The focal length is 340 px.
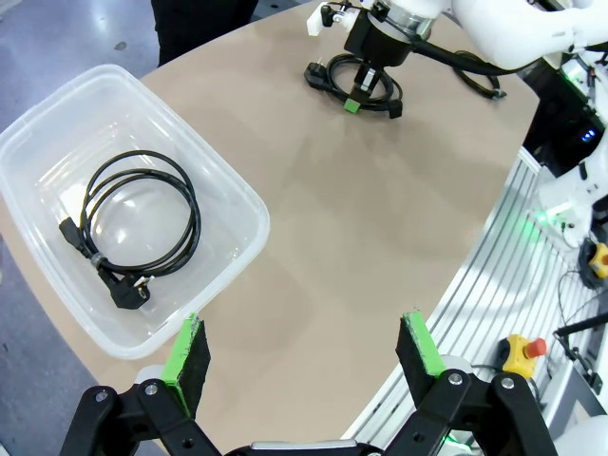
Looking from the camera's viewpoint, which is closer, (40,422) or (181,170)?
(181,170)

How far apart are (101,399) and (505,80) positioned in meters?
1.053

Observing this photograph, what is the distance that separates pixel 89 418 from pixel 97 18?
8.372 ft

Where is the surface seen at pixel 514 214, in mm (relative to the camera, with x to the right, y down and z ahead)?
(552, -54, 781)

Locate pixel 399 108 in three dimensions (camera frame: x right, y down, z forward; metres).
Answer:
(0.167, -0.218, 0.553)

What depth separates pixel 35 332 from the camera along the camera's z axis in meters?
1.027

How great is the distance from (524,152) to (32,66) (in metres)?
2.530

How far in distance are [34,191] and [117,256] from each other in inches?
6.39

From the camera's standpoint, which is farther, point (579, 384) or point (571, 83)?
point (571, 83)

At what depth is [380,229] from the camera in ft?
1.615

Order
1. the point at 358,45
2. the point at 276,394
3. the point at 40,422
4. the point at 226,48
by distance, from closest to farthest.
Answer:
the point at 276,394
the point at 358,45
the point at 226,48
the point at 40,422

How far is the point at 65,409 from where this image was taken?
3.121 feet

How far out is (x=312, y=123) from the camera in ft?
1.764

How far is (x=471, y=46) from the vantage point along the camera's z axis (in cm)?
80.2

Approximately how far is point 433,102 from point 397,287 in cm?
41.1

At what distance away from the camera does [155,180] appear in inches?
17.07

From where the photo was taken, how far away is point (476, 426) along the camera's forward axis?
9.3 centimetres

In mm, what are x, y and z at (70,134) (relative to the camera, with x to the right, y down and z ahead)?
(-319, -138, 386)

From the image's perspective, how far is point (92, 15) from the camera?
168.4cm

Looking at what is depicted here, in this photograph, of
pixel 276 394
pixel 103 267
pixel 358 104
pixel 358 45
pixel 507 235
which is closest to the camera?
pixel 103 267

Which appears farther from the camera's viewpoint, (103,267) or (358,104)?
(358,104)

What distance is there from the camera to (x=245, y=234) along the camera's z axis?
1.300 feet

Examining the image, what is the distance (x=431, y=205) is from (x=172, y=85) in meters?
0.473
